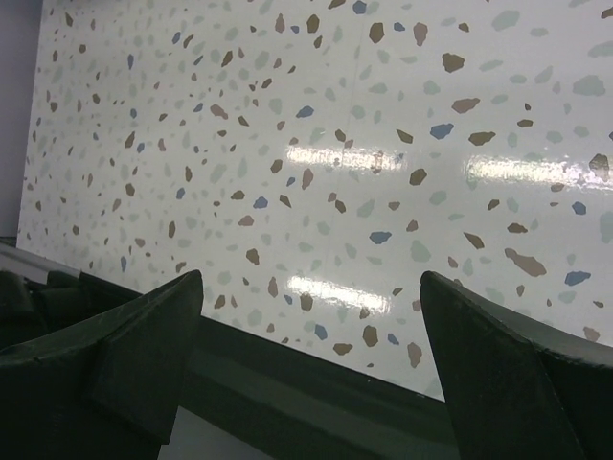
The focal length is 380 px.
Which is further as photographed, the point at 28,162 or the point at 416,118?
the point at 28,162

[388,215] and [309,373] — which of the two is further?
[309,373]

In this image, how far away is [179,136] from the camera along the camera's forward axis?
458 mm

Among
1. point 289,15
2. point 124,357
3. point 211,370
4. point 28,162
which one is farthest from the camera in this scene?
point 28,162

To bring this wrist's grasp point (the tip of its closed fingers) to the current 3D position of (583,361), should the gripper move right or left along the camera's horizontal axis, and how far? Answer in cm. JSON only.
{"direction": "right", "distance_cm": 4.6}

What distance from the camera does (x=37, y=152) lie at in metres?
0.617

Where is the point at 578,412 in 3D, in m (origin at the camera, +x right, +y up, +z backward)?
(0.044, -0.029, -0.061)

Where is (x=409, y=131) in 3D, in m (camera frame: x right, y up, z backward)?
(0.082, 0.090, -0.324)

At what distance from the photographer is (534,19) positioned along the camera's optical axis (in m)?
0.280

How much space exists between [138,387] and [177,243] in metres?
0.380

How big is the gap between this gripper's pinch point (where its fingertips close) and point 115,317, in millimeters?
73

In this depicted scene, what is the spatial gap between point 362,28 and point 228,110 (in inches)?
6.59

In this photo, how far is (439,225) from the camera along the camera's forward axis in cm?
31.0

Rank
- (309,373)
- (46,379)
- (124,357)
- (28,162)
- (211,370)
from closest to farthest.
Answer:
(46,379)
(124,357)
(309,373)
(211,370)
(28,162)

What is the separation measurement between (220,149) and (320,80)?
0.137 m

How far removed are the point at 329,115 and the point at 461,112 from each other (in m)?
0.120

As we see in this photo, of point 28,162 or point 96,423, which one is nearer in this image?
point 96,423

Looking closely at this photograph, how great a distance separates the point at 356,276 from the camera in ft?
1.128

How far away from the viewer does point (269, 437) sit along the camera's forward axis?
377mm

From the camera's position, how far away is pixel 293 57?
0.382 m

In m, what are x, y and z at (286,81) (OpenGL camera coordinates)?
(-0.028, 0.158, -0.385)

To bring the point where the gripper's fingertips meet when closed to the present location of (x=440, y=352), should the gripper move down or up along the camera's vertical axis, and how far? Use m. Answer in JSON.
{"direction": "down", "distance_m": 0.022}

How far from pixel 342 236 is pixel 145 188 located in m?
0.286

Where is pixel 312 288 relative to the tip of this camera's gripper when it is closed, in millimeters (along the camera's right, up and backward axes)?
(0, -33, -216)

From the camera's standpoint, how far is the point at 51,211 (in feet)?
1.946

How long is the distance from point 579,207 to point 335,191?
193 mm

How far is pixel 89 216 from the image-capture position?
542 millimetres
